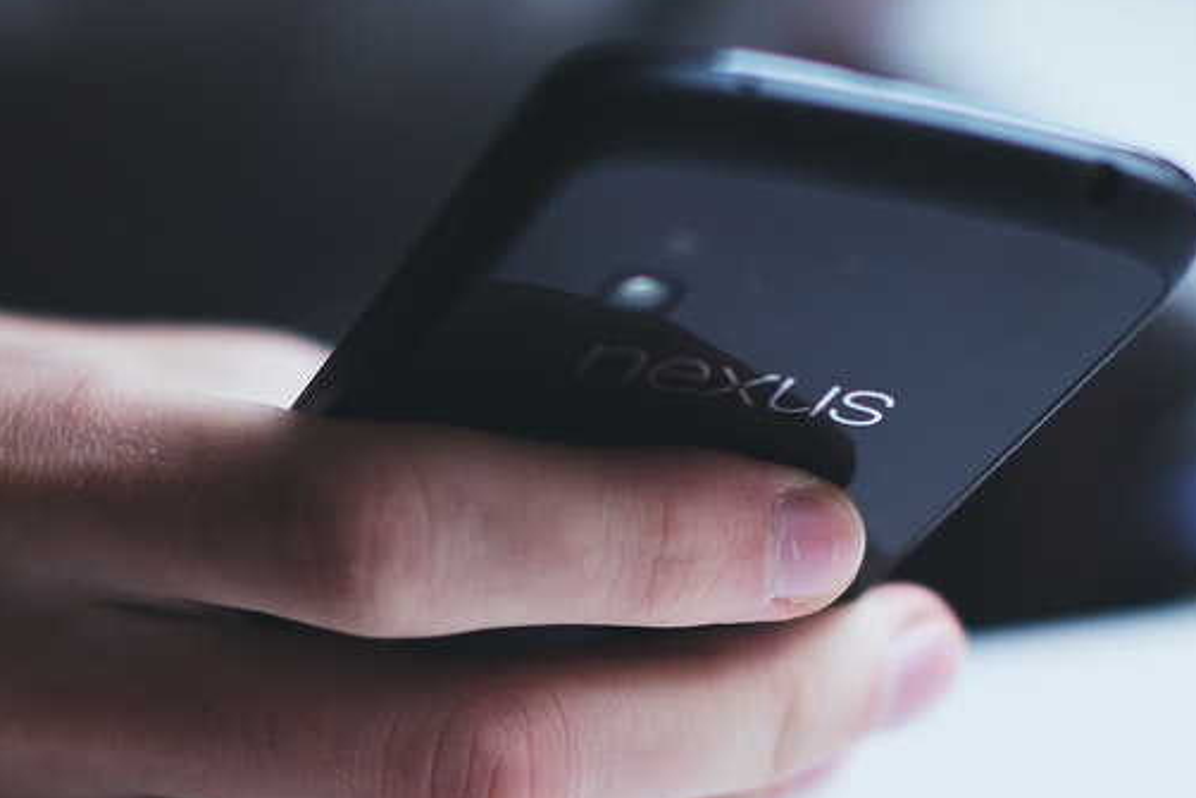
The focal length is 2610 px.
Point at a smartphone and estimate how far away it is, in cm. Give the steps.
Position in the image: (773, 277)
Opposite edges: (370, 308), (1187, 265)
Apparent size = √((1187 − 370)² + (308 − 265)²) = 818 px
True size ≈ 8.8 cm
Depth = focal length × true size ÷ apparent size = 2610 × 8.8 ÷ 818 = 28.1 cm
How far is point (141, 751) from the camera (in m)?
0.312
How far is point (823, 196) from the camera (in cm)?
27.0
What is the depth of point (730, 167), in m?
0.264
